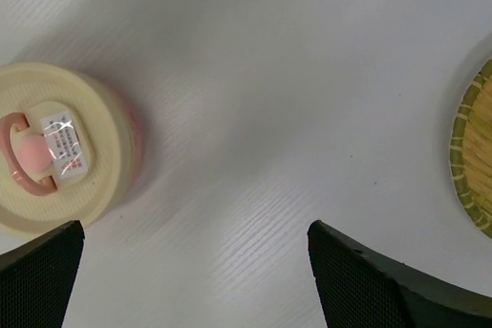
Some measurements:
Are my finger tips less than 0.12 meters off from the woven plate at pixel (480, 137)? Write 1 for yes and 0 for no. 0
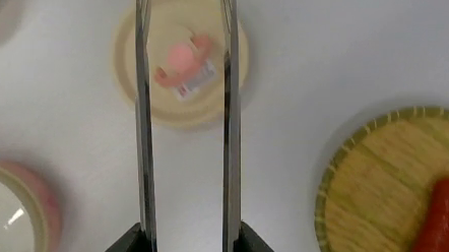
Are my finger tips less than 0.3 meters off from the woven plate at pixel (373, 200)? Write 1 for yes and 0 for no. 1
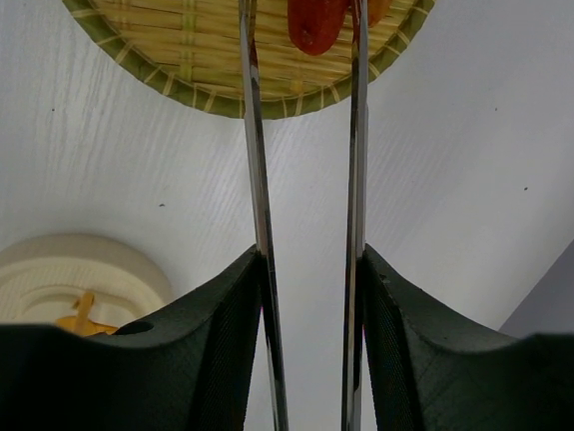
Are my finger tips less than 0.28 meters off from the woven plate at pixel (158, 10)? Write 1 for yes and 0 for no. 1
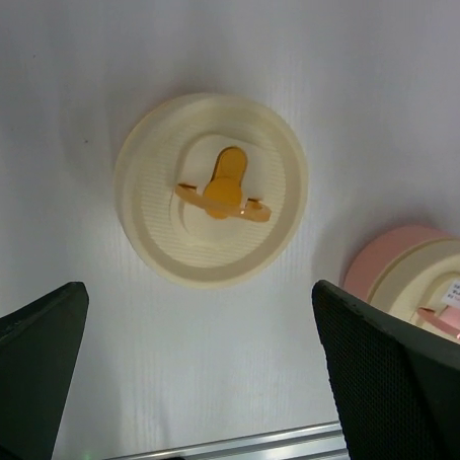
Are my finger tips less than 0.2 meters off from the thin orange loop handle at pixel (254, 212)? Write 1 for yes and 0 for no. 1
